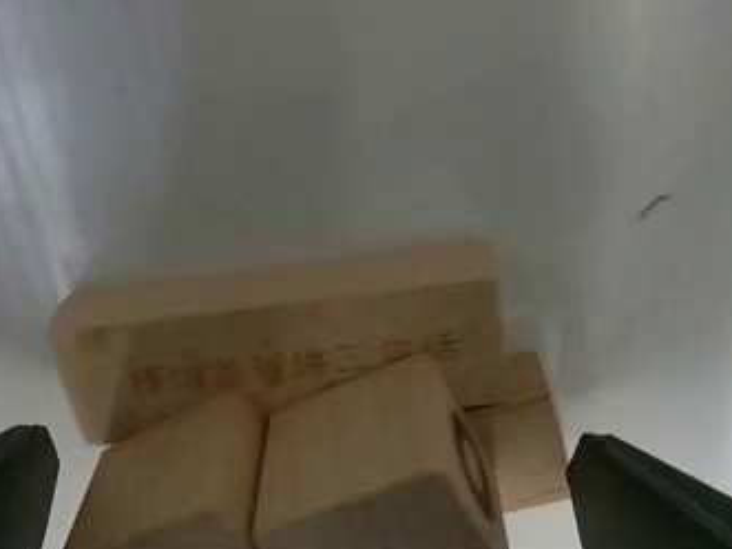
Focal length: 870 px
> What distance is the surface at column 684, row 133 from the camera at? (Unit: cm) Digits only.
13.9
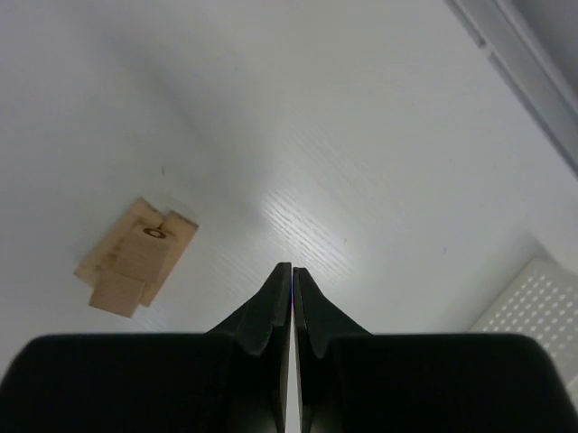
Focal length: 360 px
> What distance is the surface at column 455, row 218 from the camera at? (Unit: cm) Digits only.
32.4
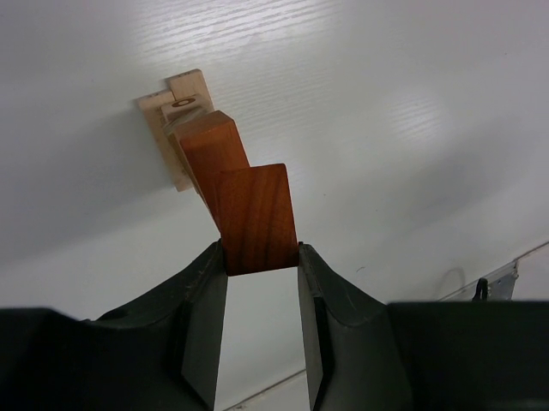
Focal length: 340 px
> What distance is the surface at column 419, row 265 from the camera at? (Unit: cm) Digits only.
45.6
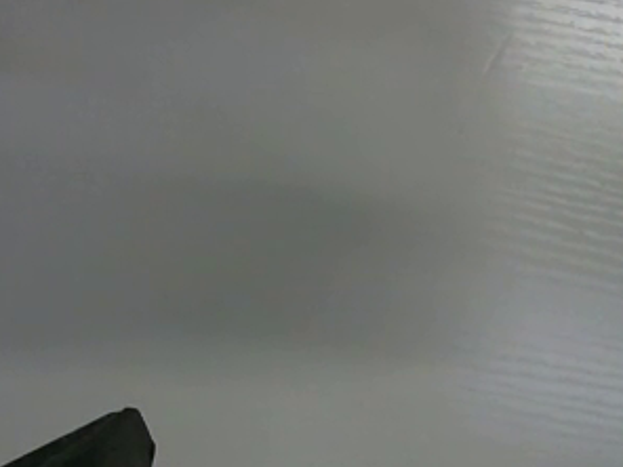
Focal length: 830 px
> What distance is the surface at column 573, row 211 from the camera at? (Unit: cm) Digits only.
22.2
